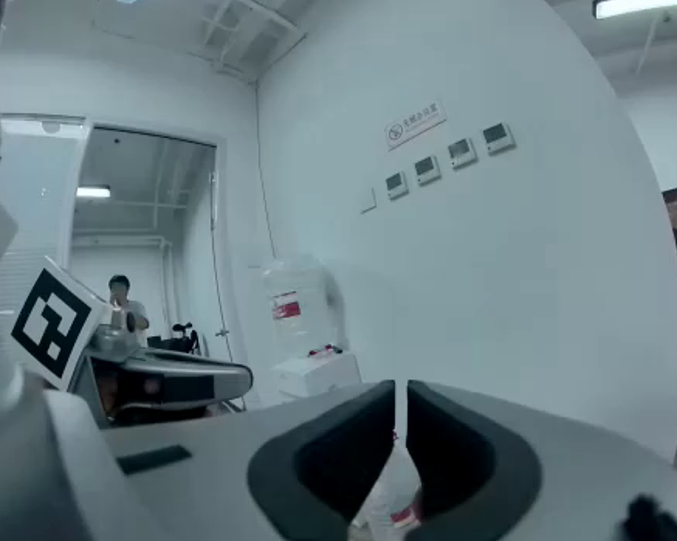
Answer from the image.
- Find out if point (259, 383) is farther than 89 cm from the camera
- yes
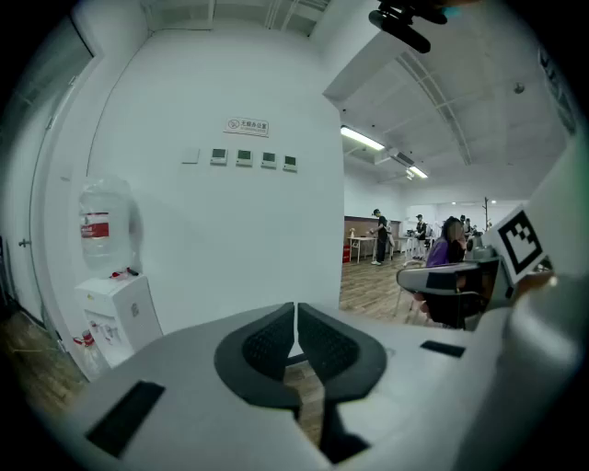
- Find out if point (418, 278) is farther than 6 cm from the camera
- yes
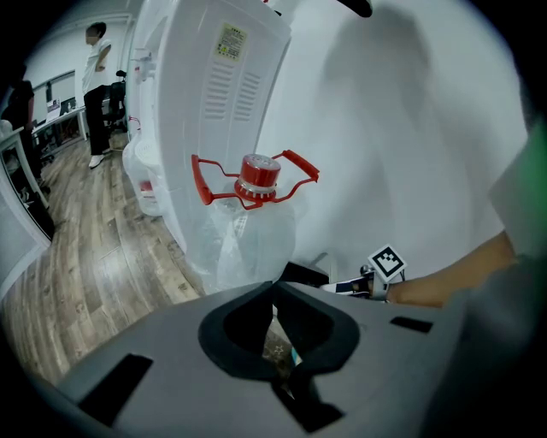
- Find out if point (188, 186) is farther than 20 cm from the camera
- yes
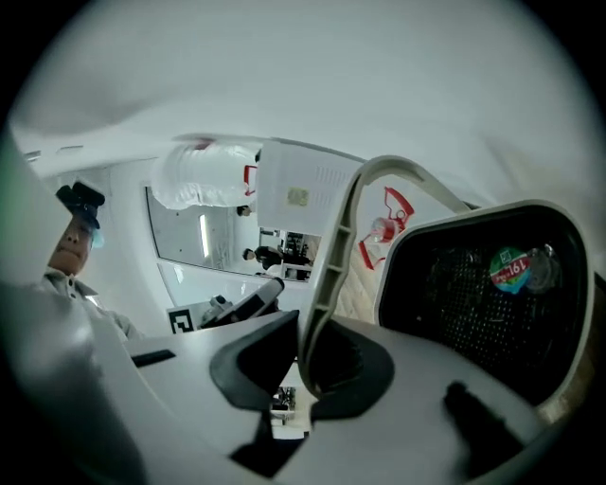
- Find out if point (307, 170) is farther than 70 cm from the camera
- no
